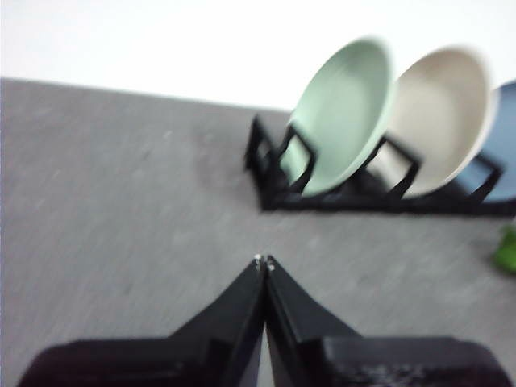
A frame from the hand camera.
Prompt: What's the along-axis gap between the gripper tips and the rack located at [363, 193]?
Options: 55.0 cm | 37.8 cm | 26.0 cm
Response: 37.8 cm

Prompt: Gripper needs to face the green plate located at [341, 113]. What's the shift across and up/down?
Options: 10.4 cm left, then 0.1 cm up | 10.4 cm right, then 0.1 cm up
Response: 10.4 cm right, then 0.1 cm up

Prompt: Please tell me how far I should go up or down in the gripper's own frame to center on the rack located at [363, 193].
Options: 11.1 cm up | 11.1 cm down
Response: 11.1 cm down

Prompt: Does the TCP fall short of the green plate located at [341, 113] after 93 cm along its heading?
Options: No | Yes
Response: No

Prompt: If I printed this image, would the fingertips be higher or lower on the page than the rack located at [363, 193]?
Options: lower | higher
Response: lower

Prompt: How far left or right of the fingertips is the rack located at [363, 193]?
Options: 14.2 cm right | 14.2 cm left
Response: 14.2 cm right

